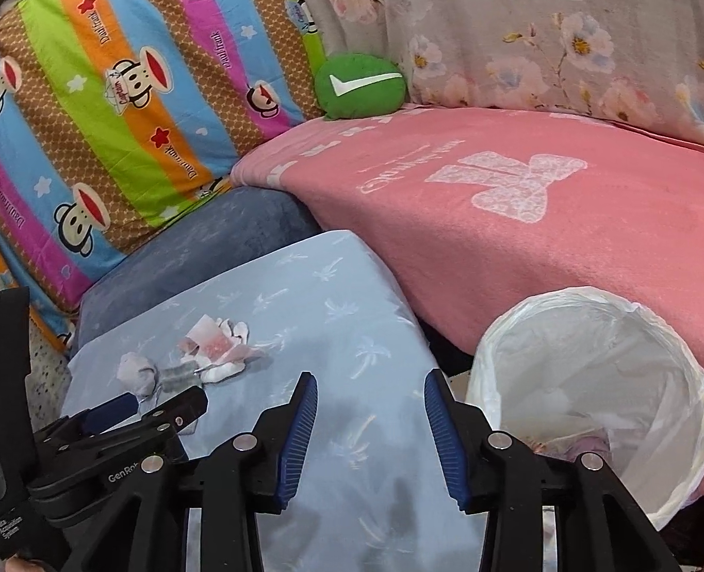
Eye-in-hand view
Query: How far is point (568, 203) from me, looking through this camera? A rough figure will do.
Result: 36 centimeters
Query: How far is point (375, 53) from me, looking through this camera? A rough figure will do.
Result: 103 centimeters
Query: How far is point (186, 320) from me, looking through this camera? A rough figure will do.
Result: 47 centimeters
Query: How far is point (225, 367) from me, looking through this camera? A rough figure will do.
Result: 33 centimeters
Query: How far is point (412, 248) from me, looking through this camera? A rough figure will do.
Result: 49 centimeters
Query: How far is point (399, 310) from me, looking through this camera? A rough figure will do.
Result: 36 centimeters
